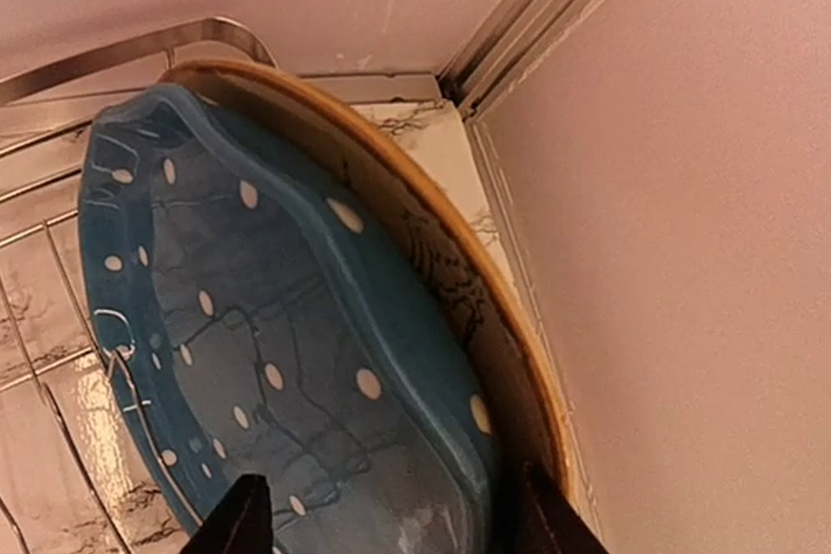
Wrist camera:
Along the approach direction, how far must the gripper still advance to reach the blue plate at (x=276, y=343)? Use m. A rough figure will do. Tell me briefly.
The axial distance from the jaws to the blue plate at (x=276, y=343) is 0.04 m.
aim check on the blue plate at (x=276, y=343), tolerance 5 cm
yep
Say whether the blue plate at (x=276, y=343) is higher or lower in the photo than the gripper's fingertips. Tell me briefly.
The blue plate at (x=276, y=343) is higher in the photo.
